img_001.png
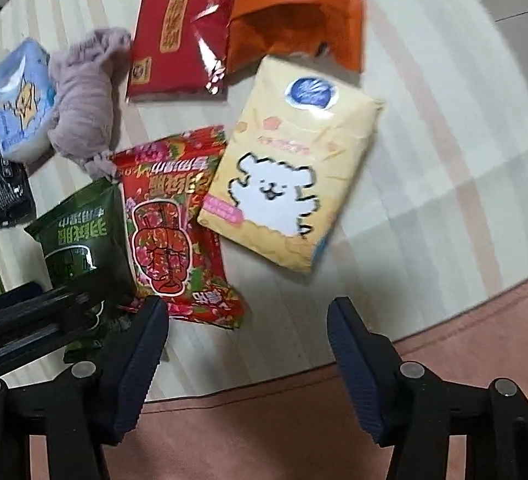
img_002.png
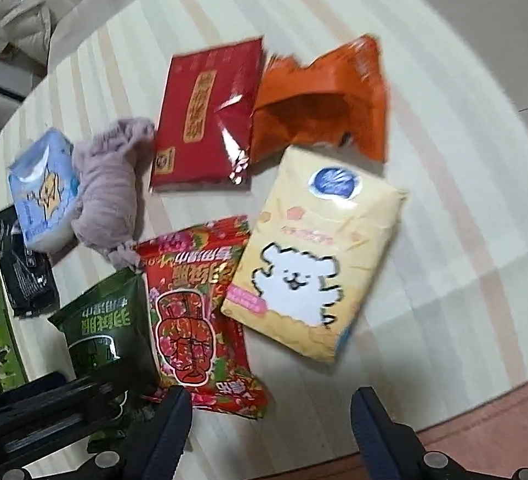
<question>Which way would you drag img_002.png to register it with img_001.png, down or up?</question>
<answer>Up.</answer>
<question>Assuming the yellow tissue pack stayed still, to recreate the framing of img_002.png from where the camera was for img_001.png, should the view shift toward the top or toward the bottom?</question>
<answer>Toward the top.</answer>
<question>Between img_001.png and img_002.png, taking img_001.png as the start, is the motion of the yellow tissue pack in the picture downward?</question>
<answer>Yes.</answer>
